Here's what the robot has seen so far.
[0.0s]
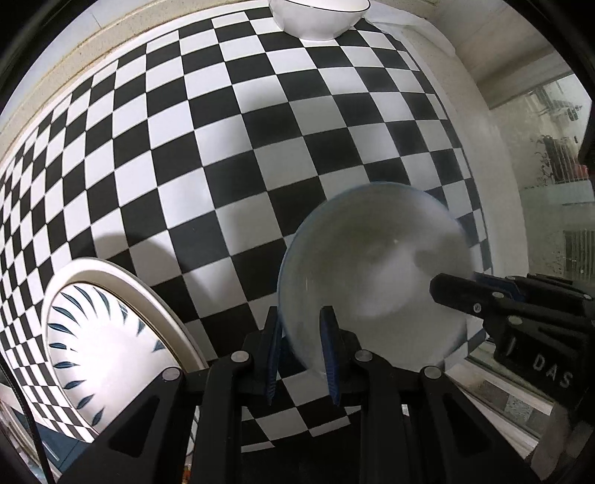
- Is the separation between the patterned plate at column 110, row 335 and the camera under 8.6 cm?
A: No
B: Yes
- A
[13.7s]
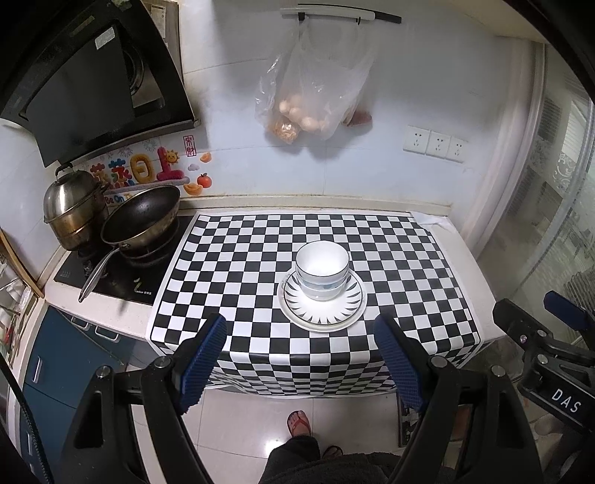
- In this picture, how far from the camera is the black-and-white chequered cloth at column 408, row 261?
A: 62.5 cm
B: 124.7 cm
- A
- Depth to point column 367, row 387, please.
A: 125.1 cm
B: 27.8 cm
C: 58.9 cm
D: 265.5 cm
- C
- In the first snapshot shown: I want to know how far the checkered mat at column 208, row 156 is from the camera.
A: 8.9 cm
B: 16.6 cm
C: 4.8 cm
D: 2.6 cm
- B
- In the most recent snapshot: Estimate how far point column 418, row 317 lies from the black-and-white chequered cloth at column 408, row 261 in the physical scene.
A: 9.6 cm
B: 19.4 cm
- B
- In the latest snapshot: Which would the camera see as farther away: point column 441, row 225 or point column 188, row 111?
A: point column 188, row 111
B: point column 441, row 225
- B
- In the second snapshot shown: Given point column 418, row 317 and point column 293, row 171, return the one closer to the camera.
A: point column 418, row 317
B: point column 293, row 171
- A
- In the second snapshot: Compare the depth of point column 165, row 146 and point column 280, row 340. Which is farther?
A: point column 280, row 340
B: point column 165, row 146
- B
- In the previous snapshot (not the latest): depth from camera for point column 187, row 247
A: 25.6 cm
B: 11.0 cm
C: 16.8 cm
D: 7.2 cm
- C
